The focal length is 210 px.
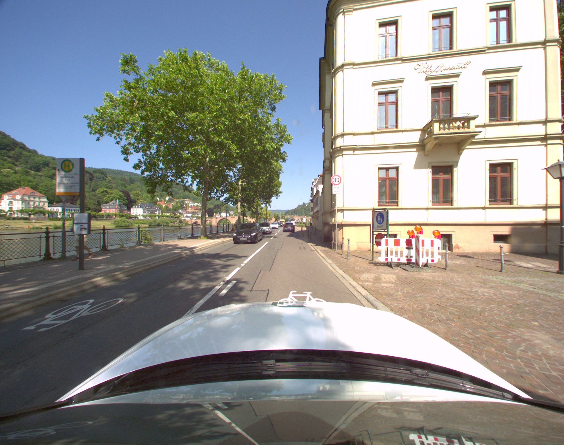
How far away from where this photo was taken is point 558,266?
6.86 m

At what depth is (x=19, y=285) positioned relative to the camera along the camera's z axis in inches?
200

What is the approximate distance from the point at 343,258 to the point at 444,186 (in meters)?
7.45

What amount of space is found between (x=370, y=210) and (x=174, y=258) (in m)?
9.76

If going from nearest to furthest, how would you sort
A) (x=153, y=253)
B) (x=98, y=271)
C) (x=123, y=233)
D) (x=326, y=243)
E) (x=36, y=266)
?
(x=98, y=271) < (x=36, y=266) < (x=153, y=253) < (x=123, y=233) < (x=326, y=243)

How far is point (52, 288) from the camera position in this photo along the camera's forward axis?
4.76 metres

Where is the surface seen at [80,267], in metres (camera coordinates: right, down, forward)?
(-6.89, 1.53, 7.09)

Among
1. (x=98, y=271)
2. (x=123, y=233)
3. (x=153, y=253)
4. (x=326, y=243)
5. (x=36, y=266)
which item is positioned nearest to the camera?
(x=98, y=271)

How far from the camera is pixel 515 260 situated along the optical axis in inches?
343

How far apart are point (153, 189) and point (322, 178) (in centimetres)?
1616

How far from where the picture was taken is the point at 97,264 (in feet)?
24.3

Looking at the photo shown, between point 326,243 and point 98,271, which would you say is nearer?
point 98,271

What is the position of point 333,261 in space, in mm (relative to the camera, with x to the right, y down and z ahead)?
(1885, 1587, 8411)

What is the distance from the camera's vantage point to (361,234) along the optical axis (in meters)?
11.6

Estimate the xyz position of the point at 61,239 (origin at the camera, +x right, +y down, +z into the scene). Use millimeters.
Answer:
(-9410, 752, 8856)

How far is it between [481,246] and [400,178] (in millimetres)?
5197

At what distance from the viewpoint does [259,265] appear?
751 cm

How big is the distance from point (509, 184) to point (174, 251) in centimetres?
1742

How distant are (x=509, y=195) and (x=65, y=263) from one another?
20.1m

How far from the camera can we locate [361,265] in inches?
308

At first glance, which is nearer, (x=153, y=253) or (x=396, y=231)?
(x=153, y=253)

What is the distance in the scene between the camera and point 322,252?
1095 cm
